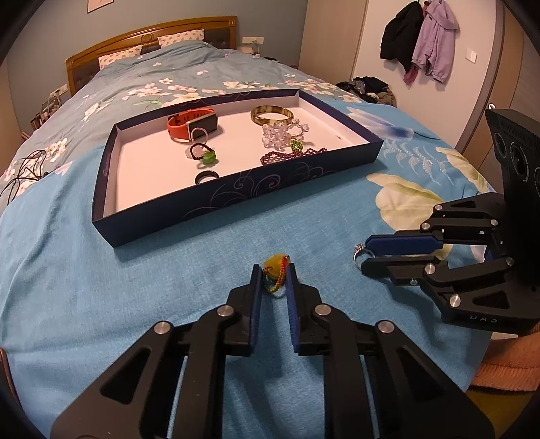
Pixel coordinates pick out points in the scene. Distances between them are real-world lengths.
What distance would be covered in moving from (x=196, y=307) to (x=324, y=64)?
8.170 ft

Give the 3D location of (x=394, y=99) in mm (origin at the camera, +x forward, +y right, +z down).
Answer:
(1294, 1006, -973)

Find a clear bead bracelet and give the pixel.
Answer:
(282, 133)

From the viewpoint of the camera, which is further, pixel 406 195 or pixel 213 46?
pixel 213 46

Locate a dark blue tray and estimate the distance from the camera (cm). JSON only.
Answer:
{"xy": [216, 202], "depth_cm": 15.5}

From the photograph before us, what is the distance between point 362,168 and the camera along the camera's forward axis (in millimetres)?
222

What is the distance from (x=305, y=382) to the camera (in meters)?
0.088

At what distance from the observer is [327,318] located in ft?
0.241

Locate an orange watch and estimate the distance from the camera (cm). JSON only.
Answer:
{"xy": [188, 124], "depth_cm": 20.3}

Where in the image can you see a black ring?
(206, 174)

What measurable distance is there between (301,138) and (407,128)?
26.3 cm

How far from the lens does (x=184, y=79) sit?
0.698m

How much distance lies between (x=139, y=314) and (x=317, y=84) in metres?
1.013

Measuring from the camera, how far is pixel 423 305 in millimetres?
120

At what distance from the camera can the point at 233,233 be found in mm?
150

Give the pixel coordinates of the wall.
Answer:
(477,31)

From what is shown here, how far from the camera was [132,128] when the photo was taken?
0.217 meters

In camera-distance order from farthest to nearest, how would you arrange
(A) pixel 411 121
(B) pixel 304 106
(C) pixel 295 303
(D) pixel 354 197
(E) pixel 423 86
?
(E) pixel 423 86
(A) pixel 411 121
(B) pixel 304 106
(D) pixel 354 197
(C) pixel 295 303

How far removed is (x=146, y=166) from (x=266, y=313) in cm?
18.7

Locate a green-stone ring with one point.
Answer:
[206, 156]

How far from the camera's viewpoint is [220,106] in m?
0.267

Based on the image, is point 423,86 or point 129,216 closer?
point 129,216

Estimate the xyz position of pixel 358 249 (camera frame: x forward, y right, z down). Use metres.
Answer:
(0.149, 0.066, 0.024)
